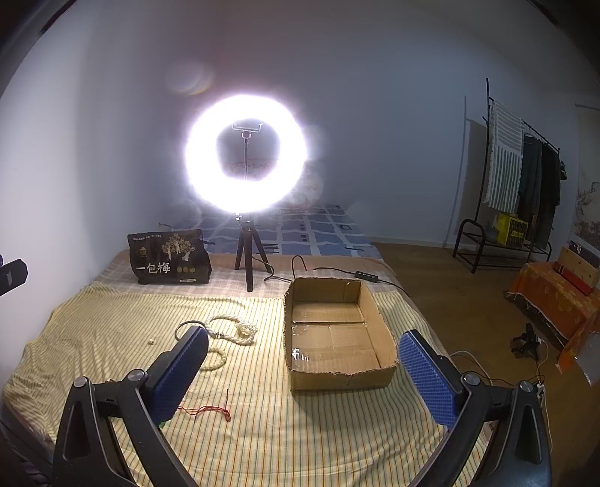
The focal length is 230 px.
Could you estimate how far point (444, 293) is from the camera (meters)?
1.242 m.

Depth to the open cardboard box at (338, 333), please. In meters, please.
0.442 m.

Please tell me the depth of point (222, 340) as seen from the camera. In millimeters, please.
409 mm.

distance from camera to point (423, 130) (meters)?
1.540 m.

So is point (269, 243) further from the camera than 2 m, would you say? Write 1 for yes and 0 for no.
0

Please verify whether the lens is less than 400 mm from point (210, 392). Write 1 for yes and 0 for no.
1

